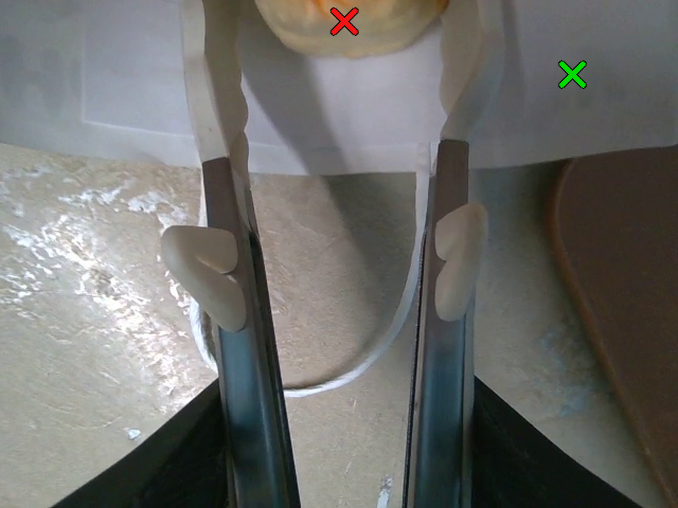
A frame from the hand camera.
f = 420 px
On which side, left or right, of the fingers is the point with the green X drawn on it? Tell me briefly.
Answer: Right for the point with the green X drawn on it.
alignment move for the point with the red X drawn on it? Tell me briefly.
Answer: You'd go 0.0 in to the left and 3.0 in up.
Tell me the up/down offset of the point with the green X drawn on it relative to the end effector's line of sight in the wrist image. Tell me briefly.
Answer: Shift 2.4 in up to line up.
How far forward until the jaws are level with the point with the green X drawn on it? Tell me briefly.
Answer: About 3.8 in, forward only.
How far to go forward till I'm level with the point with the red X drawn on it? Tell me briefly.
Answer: Close to 2.6 in.
